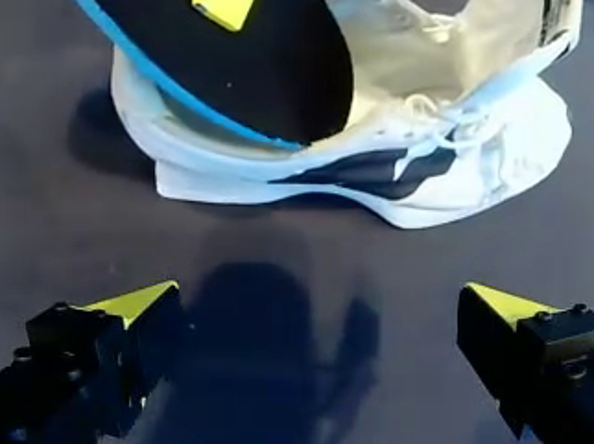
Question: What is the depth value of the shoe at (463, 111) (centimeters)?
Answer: 14.4 centimeters, roughly.

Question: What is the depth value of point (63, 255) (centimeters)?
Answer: 23.0 centimeters, roughly.

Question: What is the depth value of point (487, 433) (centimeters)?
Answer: 24.2 centimeters, roughly.

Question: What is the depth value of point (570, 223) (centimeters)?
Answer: 26.5 centimeters, roughly.

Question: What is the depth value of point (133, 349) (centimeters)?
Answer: 8.2 centimeters, roughly.

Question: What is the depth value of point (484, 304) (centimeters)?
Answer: 9.2 centimeters, roughly.

